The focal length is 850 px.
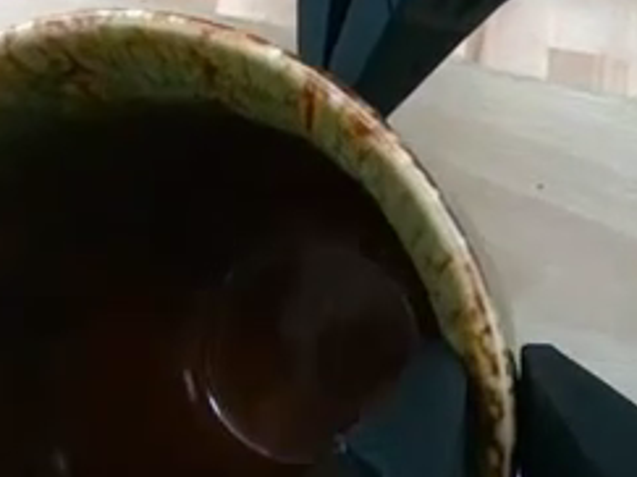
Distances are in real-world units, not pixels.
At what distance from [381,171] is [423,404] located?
25mm

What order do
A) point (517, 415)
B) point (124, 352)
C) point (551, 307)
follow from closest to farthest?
1. point (517, 415)
2. point (124, 352)
3. point (551, 307)

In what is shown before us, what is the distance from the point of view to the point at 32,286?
149 mm

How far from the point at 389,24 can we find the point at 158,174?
5.1 cm

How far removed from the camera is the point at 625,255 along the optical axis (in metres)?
0.237

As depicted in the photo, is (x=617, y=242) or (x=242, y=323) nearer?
(x=242, y=323)

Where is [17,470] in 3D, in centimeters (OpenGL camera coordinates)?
(-4.8, -3.7, -14.1)

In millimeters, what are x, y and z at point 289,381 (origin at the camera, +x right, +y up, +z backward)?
(-5, -28, -171)

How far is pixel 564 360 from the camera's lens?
9.4cm

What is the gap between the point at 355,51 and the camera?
166 mm

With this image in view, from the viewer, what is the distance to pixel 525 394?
8.9cm

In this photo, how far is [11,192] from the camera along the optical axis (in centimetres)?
13.6

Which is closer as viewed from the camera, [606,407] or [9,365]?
[606,407]

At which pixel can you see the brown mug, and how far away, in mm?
(87, 355), 159 mm

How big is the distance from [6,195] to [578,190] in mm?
166

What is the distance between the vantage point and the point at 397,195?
0.091 metres

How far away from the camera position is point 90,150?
0.459 feet

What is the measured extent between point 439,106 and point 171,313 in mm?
119
